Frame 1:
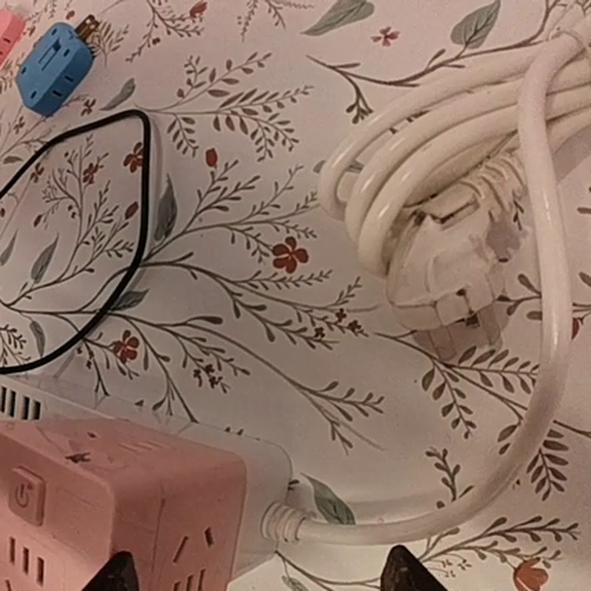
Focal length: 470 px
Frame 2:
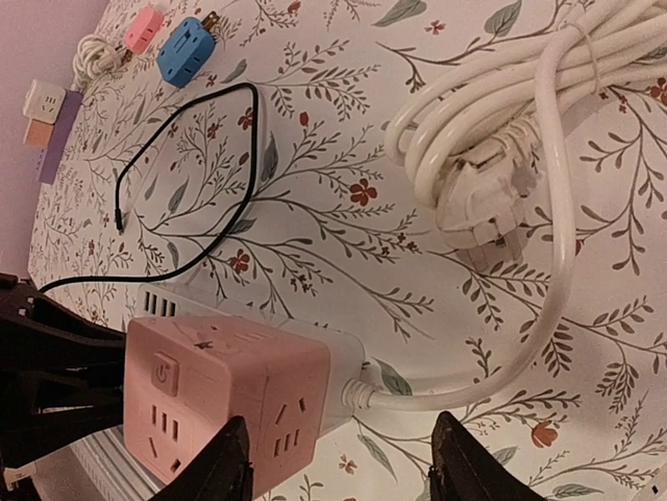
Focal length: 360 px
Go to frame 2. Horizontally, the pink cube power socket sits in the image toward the left.
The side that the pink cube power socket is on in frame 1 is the left.
